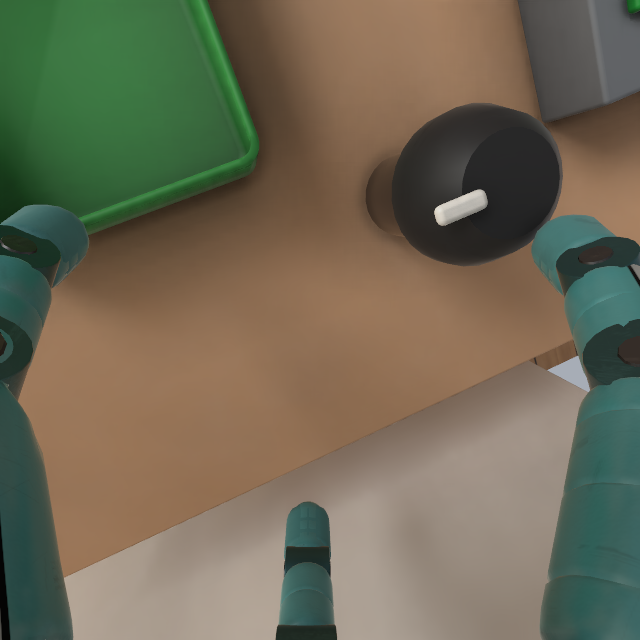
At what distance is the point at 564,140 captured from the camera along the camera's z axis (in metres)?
0.21

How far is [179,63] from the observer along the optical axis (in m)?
0.17

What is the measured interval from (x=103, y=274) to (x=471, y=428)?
0.29 metres

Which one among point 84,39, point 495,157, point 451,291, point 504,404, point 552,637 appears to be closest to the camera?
point 552,637

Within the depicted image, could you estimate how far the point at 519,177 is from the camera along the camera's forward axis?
0.12 metres

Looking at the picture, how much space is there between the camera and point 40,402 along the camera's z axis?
20.1 cm

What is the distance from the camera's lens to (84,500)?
21.8 centimetres

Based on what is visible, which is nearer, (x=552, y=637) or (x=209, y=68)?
(x=552, y=637)

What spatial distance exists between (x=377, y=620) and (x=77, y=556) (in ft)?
0.56

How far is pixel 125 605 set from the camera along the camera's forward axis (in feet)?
0.99

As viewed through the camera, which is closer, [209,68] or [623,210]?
[209,68]

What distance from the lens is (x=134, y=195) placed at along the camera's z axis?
181 mm

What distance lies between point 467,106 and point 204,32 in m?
0.10

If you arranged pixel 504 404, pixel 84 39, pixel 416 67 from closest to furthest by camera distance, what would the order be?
pixel 84 39 < pixel 416 67 < pixel 504 404

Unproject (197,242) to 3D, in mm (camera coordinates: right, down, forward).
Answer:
(-59, -37, 194)

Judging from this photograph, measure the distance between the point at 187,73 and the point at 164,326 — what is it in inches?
4.48

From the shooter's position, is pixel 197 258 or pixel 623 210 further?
pixel 623 210

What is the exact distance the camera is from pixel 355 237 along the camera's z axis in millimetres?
206

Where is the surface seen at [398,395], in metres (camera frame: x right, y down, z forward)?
(0.045, 0.044, 0.234)

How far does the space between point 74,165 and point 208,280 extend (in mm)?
73

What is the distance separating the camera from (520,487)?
262 millimetres

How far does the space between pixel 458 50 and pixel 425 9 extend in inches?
0.92

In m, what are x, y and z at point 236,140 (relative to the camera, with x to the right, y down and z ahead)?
(-0.037, -0.080, 0.181)
